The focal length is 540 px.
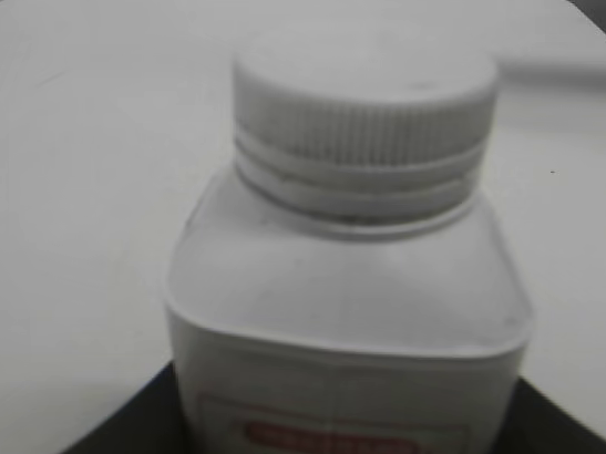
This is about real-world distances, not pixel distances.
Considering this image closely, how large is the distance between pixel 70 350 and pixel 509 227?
0.566 feet

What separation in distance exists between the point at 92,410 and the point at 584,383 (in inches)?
5.83

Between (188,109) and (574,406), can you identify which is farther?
(188,109)

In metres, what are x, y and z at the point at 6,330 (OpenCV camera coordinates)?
(-0.094, 0.033, 0.178)

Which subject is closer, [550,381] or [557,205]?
[550,381]

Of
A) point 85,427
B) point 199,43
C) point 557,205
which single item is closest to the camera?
point 85,427

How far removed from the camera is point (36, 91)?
12.41 inches

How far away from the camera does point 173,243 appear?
0.216 m

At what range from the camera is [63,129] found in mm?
281

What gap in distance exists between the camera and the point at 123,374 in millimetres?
168

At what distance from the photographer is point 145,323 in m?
0.184

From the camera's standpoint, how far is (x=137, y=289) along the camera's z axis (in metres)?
0.196

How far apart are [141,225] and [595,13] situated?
48.6 cm

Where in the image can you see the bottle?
(342, 300)

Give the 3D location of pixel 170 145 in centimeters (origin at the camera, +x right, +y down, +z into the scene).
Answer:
(-6.6, -4.1, 27.4)

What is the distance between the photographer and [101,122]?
29.0 centimetres

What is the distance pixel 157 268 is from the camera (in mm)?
204

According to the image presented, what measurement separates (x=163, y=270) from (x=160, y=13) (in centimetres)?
30.7

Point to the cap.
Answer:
(363, 93)
